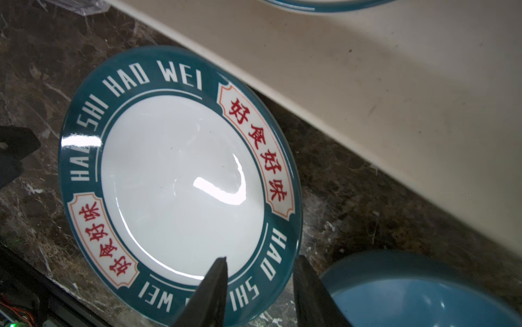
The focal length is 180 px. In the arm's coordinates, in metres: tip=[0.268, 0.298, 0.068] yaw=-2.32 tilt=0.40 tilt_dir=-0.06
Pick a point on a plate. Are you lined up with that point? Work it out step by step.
Plate: pixel (180, 185)
Going straight down, the gripper lands at: (271, 231)
Offset right in the image ≈ -0.078 m
Offset up in the image ≈ 0.023 m
Image right, in the arm's axes = (cos(yaw), sin(yaw)) = (cos(-2.32), sin(-2.32)) = (-0.681, -0.732)
Image up, in the arm's axes = (-sin(yaw), cos(yaw)) = (0.732, -0.681)
Move = offset right · image right + offset up · image up = -0.078 · (-0.681, -0.732) + 0.023 · (0.732, -0.681) = (0.070, 0.041) m
New position = tip + move = (0.268, 0.298) + (0.070, 0.041) = (0.338, 0.339) m
Distance to move = √(0.070² + 0.041²) = 0.081 m
Lined up (within 0.02 m)? 0.081 ≥ 0.02, so no
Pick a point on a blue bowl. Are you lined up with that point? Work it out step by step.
Blue bowl: pixel (388, 288)
Going straight down, the gripper lands at: (271, 231)
Offset right in the image ≈ 0.080 m
Offset up in the image ≈ -0.036 m
Image right, in the arm's axes = (cos(yaw), sin(yaw)) = (cos(-2.32), sin(-2.32)) = (-0.681, -0.732)
Image up, in the arm's axes = (-sin(yaw), cos(yaw)) = (0.732, -0.681)
Move = offset right · image right + offset up · image up = 0.080 · (-0.681, -0.732) + (-0.036) · (0.732, -0.681) = (-0.081, -0.034) m
New position = tip + move = (0.268, 0.298) + (-0.081, -0.034) = (0.187, 0.264) m
Distance to move = √((-0.081)² + (-0.034)²) = 0.088 m
Lined up (within 0.02 m)? 0.088 ≥ 0.02, so no
